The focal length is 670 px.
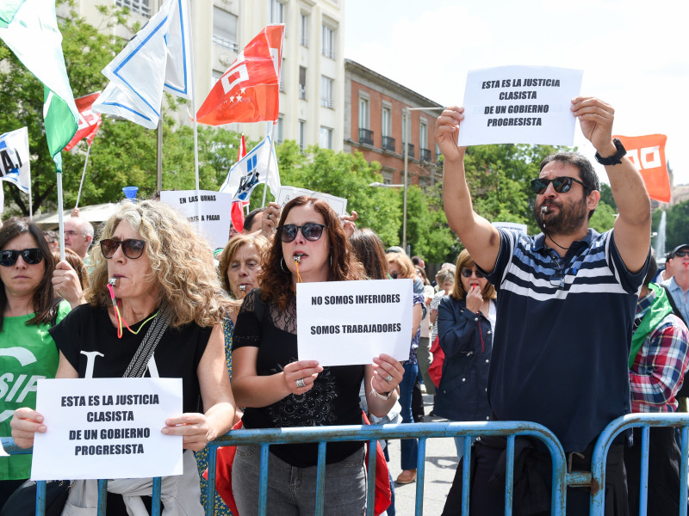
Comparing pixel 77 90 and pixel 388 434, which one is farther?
pixel 77 90

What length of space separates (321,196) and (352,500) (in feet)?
6.79

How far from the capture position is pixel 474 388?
16.4 feet

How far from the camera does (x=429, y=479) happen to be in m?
6.20

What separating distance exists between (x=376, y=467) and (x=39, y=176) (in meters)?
15.8

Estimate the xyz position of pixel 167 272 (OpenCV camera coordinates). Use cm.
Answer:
(-68, 5, 258)

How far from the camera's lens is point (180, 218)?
9.23 ft

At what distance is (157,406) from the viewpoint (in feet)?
7.39

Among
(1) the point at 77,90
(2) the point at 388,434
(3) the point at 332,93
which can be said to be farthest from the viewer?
(3) the point at 332,93

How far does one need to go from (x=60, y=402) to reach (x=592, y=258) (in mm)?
2105

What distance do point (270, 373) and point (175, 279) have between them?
560 millimetres

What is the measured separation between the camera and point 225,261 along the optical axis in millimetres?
4453

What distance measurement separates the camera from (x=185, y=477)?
8.04 ft

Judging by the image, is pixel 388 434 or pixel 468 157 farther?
pixel 468 157

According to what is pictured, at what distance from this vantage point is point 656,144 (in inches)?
312

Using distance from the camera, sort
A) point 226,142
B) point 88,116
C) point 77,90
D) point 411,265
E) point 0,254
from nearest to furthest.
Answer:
point 0,254
point 411,265
point 88,116
point 77,90
point 226,142

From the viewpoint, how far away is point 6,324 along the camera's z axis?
3164 millimetres

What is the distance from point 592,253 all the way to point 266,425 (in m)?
1.55

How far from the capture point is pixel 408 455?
5.92 meters

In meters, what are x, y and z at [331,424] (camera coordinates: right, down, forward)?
(-0.06, 0.70, 2.83)

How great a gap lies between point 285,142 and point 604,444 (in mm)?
26345

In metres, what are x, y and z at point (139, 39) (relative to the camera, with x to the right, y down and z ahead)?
(-1.84, -1.97, 6.02)

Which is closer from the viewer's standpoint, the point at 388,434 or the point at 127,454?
the point at 127,454
